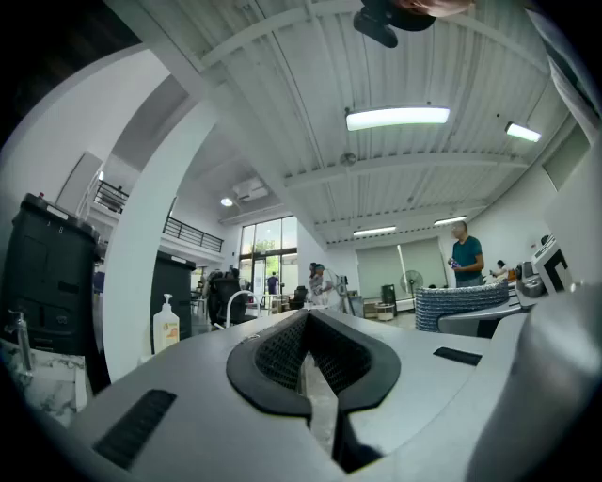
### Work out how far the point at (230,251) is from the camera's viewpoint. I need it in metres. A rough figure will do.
Its depth is about 6.05 metres.

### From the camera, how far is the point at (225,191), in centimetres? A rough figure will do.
521 centimetres from the camera.

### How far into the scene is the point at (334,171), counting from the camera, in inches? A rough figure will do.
I'd estimate 78 inches.

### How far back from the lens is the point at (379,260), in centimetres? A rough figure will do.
Somewhere near 465 centimetres.

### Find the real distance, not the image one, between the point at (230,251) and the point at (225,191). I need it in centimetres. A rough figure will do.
Close to 266 centimetres.

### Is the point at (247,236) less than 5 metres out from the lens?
Nope

